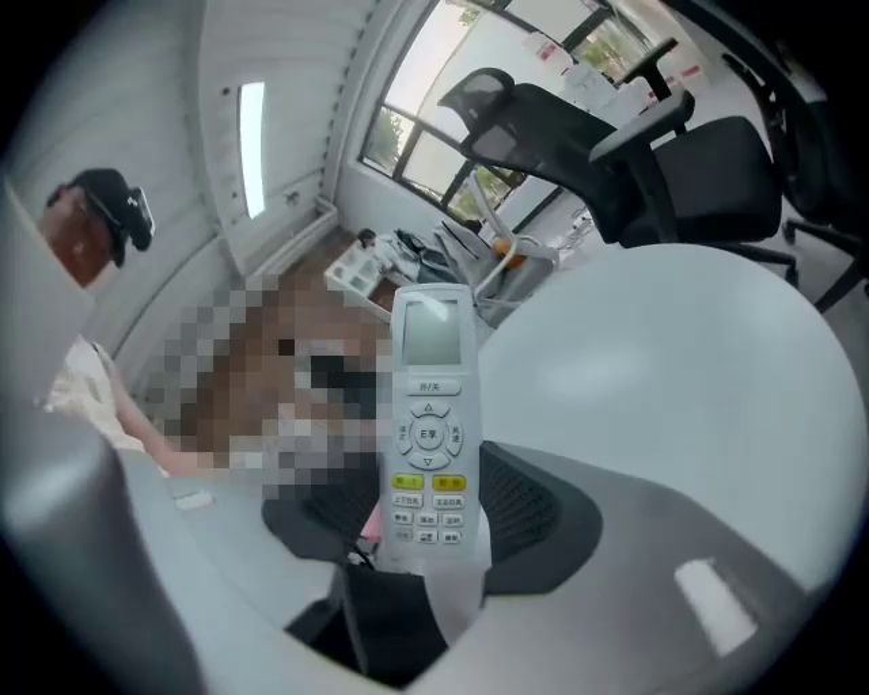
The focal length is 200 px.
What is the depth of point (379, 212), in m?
2.91
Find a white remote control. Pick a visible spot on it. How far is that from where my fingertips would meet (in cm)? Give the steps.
Where the fingertips would meet: pixel (419, 439), depth ≈ 10.7 cm
White remote control: pixel (429, 474), depth ≈ 9.9 cm
Ahead = object depth - fingertip depth = 9.9 - 10.7 = -0.8 cm
Right of the fingertips ≈ 0.6 cm
Down from the fingertips ≈ 1.7 cm
Total distance = √(ahead² + right² + down²) = √((-0.8)² + 0.6² + 1.7²) = 2.0 cm
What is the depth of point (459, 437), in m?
0.10
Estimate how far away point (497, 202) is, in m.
2.58
